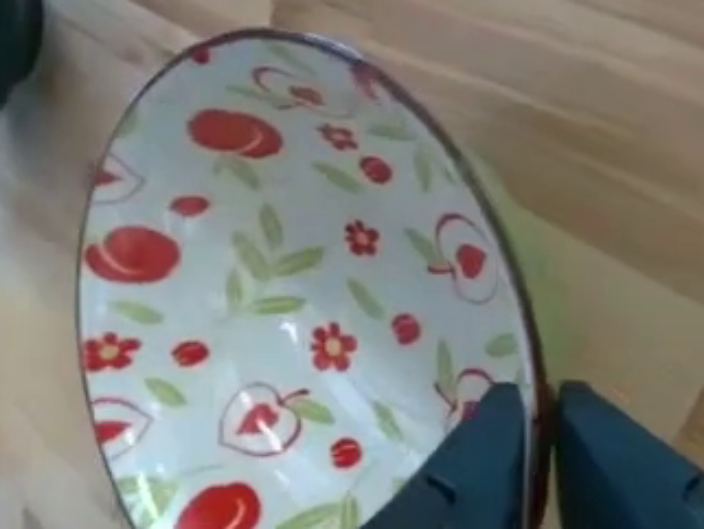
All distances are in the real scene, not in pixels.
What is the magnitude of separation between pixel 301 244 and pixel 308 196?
1.2cm

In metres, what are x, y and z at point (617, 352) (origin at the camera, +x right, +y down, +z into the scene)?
(0.057, 0.019, 0.145)

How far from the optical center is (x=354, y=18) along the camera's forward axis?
0.18 meters

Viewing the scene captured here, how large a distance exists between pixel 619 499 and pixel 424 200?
7.7 cm

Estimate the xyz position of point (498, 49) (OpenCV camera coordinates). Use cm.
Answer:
(3.3, -4.8, 15.6)

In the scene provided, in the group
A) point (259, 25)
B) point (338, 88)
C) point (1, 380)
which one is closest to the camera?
point (338, 88)

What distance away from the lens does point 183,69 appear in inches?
5.35

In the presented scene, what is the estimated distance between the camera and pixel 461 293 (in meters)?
0.14

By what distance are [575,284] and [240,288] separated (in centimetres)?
7.4

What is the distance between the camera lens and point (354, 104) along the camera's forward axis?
0.419 feet

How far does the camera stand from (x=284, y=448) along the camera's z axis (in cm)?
16.7

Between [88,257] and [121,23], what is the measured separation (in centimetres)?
11.3

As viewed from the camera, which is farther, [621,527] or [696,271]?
[696,271]

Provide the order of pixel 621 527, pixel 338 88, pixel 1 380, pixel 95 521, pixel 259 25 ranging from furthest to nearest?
pixel 1 380, pixel 95 521, pixel 259 25, pixel 338 88, pixel 621 527

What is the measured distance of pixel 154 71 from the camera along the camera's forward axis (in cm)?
23.8

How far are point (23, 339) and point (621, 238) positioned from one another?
259 millimetres

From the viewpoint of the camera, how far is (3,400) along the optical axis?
0.34m

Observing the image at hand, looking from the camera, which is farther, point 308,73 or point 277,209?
point 277,209

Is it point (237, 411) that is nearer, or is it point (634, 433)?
point (634, 433)

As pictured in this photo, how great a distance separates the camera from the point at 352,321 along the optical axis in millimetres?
160

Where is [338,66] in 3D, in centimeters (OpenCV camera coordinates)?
(-0.2, -3.3, 12.1)

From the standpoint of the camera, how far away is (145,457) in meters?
0.17

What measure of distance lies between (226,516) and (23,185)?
190 mm
